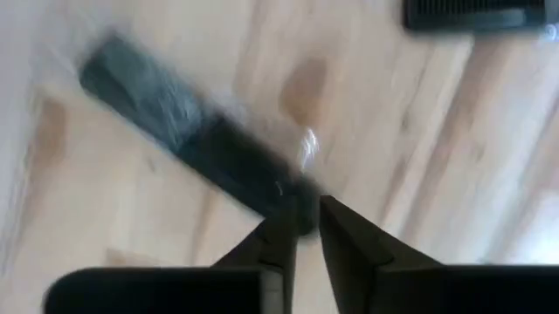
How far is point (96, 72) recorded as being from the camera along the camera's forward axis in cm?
12.4

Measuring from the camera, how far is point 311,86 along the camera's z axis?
0.423 feet

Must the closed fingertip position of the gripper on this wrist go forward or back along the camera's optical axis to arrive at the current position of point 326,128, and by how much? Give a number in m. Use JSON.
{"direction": "forward", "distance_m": 0.023}

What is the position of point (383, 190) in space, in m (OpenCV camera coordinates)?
(0.048, 0.016, 0.136)

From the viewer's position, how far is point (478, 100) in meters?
0.132

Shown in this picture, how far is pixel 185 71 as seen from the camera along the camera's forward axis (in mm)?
126

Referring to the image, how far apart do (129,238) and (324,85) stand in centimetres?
11.9

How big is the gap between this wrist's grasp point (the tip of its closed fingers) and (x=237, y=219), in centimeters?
4.5

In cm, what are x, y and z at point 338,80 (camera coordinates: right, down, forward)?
(2.5, -3.5, 12.9)

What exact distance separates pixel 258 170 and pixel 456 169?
0.312 ft

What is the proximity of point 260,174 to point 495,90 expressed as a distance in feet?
0.383

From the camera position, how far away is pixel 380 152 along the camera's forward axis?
134 millimetres

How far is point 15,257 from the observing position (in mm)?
137

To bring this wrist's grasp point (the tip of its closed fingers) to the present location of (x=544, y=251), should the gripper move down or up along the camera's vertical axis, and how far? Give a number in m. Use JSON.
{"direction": "down", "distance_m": 0.030}

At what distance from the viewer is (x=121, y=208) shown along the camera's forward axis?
135mm

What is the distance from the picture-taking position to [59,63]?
125 mm

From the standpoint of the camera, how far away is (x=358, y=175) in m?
0.135

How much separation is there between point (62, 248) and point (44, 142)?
0.052m

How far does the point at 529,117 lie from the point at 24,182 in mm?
242

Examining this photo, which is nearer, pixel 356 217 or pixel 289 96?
pixel 356 217

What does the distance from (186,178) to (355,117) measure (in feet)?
0.276

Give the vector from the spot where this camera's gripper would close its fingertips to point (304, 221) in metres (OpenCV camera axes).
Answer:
(-0.001, 0.012, 0.025)

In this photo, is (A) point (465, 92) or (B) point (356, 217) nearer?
(B) point (356, 217)

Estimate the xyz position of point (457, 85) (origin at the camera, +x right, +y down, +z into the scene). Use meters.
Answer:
(0.080, -0.034, 0.130)

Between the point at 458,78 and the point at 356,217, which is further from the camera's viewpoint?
the point at 458,78
